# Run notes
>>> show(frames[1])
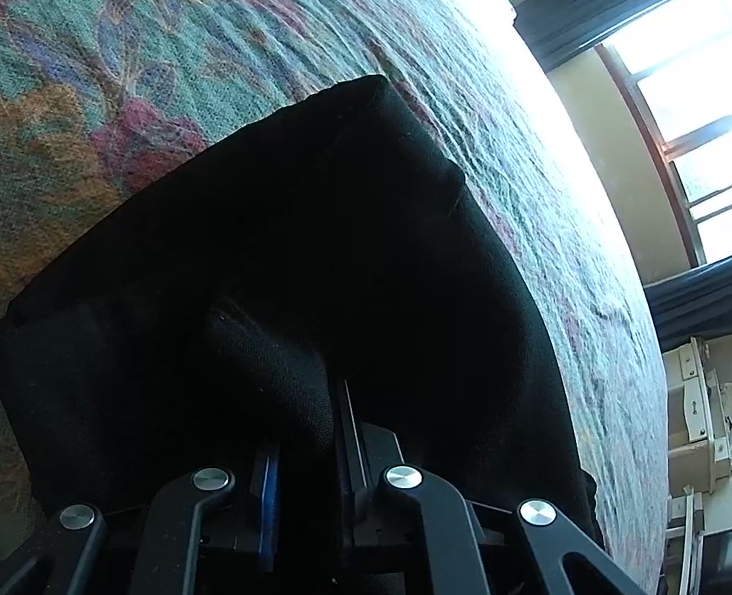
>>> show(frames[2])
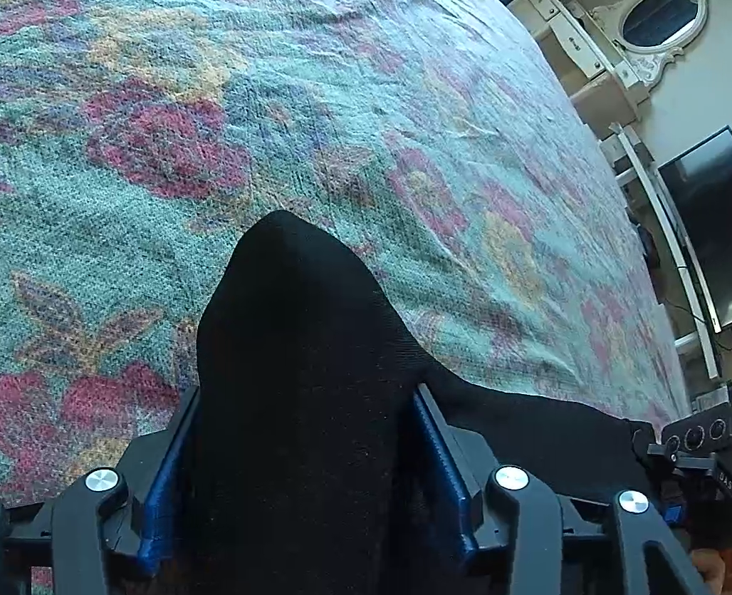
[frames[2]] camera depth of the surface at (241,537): 8.3 cm
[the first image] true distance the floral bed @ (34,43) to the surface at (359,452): 14.7 cm
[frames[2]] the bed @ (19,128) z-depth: 10.2 cm
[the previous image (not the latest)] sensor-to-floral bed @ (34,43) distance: 8.8 cm
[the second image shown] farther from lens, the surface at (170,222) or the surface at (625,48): the surface at (625,48)
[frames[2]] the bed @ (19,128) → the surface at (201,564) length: 14.1 cm
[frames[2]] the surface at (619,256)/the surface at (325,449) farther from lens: the surface at (619,256)
